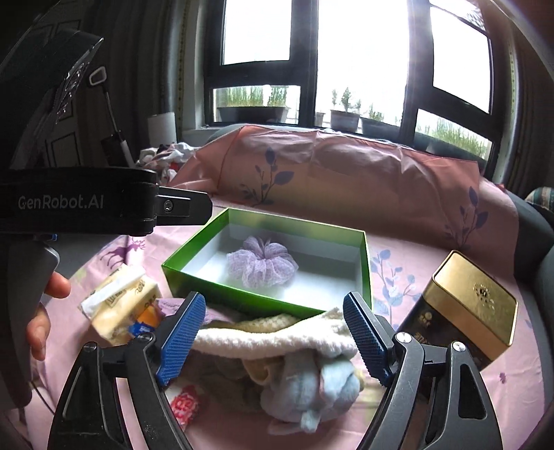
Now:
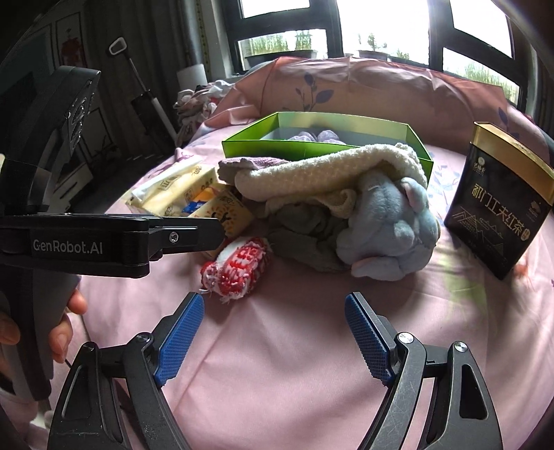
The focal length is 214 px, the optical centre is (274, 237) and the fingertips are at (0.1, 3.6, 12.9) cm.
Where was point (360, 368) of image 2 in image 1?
out of view
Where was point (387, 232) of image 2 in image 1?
[296, 416]
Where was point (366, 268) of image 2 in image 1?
[279, 431]
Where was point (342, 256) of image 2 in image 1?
[264, 409]
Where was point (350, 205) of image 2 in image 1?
[271, 381]
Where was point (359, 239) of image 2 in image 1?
[275, 412]
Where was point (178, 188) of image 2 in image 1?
[123, 309]
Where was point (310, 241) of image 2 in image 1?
[237, 390]
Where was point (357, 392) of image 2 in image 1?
out of view
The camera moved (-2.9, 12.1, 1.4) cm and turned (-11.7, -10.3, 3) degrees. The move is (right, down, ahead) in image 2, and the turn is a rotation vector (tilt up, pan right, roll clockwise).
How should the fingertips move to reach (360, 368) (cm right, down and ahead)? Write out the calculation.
Same point in image 1: out of view, so can't triangulate
Depth ≈ 12.9 cm
Right of the camera ≈ 6.4 cm
Down from the camera ≈ 9.8 cm
Offset = (right, down, depth) - fingertips = (6.4, 9.8, 12.9) - (0.1, 3.6, 12.9) = (6.3, 6.2, 0.0) cm
Between the fingers? no
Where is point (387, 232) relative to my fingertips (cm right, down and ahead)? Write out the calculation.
Same point in image 1: (296, 416)
Lens distortion: too large to triangulate
Depth ≈ 13.6 cm
Right of the camera ≈ 7.9 cm
Down from the camera ≈ -0.4 cm
Offset = (right, down, depth) - fingertips = (7.9, -0.4, 13.6) - (0.1, 3.6, 12.9) = (7.8, -4.0, 0.7) cm
Between the fingers? no
